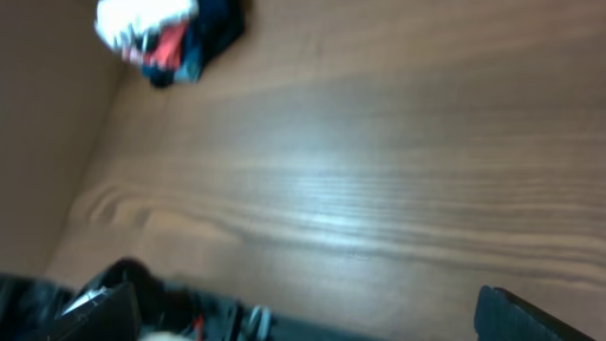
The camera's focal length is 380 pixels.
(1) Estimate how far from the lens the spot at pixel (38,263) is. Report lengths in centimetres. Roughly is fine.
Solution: approximately 88 cm
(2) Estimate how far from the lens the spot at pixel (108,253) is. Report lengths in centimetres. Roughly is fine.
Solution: approximately 78 cm
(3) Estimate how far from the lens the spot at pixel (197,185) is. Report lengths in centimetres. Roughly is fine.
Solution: approximately 69 cm
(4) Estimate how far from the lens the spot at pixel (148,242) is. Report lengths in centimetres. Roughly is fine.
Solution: approximately 71 cm
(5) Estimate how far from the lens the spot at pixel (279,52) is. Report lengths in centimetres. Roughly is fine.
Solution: approximately 69 cm
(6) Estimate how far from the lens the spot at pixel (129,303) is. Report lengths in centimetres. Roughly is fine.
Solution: approximately 9 cm
